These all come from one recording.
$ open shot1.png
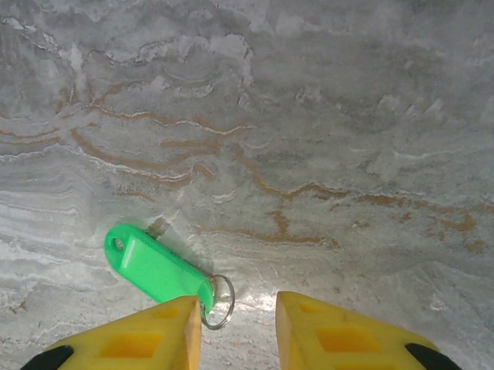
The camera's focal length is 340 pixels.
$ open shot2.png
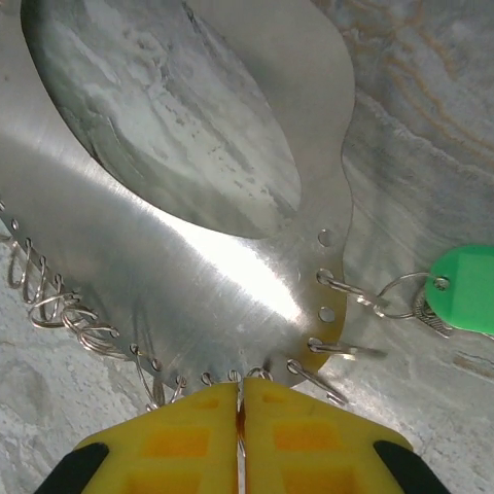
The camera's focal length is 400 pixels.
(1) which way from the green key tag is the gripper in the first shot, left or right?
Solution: right
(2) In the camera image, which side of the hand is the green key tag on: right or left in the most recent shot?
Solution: right
